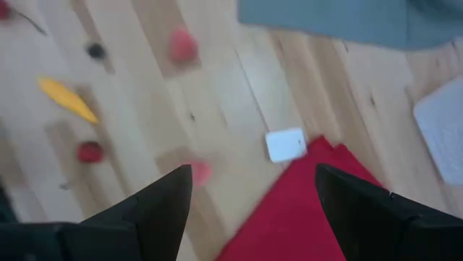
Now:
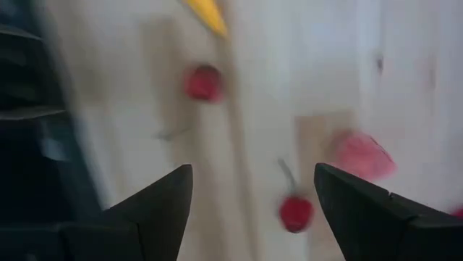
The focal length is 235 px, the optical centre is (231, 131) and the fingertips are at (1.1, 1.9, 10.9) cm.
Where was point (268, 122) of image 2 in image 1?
[138, 165]
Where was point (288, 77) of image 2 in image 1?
[142, 136]
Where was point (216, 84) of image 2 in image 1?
[99, 151]
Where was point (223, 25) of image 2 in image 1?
[95, 118]
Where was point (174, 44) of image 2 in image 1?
[68, 134]
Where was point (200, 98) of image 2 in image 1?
[91, 162]
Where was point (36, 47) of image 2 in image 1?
out of view
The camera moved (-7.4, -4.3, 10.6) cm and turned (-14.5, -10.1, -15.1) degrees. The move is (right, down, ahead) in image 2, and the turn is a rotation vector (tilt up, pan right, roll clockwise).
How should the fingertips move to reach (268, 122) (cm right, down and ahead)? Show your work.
Match in image 1: (138, 165)
Lens distortion: small
Without the rotation = (138, 165) rotated by (14.5, 10.1, 15.1) degrees = (185, 86)
Disparity in x = 185 − 268 = -83 px
Pixels from centre = 185 − 231 = -46 px
Depth = (focal length × move right − pixels from centre × move ahead) ÷ disparity = (235 × (-7.4) − (-46) × 10.6) ÷ (-83) = (-1739 − (-487.6)) ÷ (-83) = -1251.4 ÷ (-83) = 15.1 cm
Right of the camera = (x − centre x) × depth ÷ focal length = (268 − 231) × 15.1 ÷ 235 = 2.4 cm
Down from the camera = (y − centre y) × depth ÷ focal length = (122 − 131) × 15.1 ÷ 235 = -0.6 cm
From the fingertips = (right, down, depth) − fingertips = (2.4, -0.6, 15.1) − (1.1, 1.9, 10.9) = (1.3, -2.5, 4.2) cm
Between the fingers? no
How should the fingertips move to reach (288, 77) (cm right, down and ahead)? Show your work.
Match in image 1: (142, 136)
Lens distortion: small
Without the rotation = (142, 136) rotated by (14.5, 10.1, 15.1) degrees = (194, 59)
Disparity in x = 194 − 288 = -94 px
Pixels from centre = 194 − 231 = -37 px
Depth = (focal length × move right − pixels from centre × move ahead) ÷ disparity = (235 × (-7.4) − (-37) × 10.6) ÷ (-94) = (-1739 − (-392.2)) ÷ (-94) = -1346.8 ÷ (-94) = 14.3 cm
Right of the camera = (x − centre x) × depth ÷ focal length = (288 − 231) × 14.3 ÷ 235 = 3.5 cm
Down from the camera = (y − centre y) × depth ÷ focal length = (77 − 131) × 14.3 ÷ 235 = -3.3 cm
From the fingertips = (right, down, depth) − fingertips = (3.5, -3.3, 14.3) − (1.1, 1.9, 10.9) = (2.4, -5.2, 3.4) cm
Between the fingers? no
